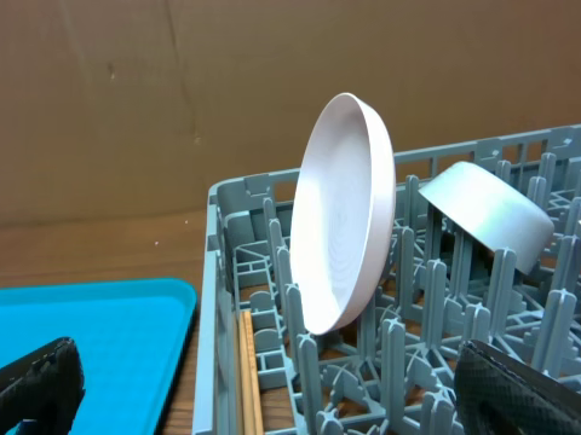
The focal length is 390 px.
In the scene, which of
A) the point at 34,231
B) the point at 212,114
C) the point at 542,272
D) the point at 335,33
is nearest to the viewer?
the point at 542,272

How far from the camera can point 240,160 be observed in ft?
1.972

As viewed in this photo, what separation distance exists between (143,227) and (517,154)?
53.0 cm

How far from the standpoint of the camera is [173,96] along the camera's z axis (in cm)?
55.7

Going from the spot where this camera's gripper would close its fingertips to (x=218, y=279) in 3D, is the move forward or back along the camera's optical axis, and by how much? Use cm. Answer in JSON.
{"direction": "forward", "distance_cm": 19.4}

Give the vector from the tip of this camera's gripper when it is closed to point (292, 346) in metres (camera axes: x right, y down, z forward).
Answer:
(0.007, 0.063, 0.202)

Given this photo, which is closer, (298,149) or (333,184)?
(333,184)

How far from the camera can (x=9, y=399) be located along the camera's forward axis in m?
0.067

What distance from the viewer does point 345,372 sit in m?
0.279

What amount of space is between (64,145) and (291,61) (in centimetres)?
37.4

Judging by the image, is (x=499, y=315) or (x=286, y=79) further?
(x=286, y=79)

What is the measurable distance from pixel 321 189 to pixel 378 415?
0.194 m

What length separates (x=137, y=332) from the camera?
0.380 m

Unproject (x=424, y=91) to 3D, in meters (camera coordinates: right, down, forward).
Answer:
(0.184, -0.175, 0.552)

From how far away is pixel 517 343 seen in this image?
31.3cm

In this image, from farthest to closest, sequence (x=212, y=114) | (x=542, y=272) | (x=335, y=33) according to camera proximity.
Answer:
(x=212, y=114) > (x=335, y=33) > (x=542, y=272)

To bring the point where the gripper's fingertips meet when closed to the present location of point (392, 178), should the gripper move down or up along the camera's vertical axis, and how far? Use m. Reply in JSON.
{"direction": "up", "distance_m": 0.057}

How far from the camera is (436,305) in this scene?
300mm

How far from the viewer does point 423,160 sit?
0.488 metres

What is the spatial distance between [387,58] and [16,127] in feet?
1.852

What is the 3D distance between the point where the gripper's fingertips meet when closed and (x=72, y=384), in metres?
0.046

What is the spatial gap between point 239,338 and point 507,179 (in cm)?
37.4

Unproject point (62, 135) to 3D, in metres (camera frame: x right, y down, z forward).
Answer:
(-0.355, -0.127, 0.587)

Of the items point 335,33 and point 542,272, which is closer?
point 542,272

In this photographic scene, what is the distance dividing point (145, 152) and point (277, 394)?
43.6 centimetres

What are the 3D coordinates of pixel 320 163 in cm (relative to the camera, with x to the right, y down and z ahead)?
(2.7, -5.0, 36.8)

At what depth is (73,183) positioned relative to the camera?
24.58 inches
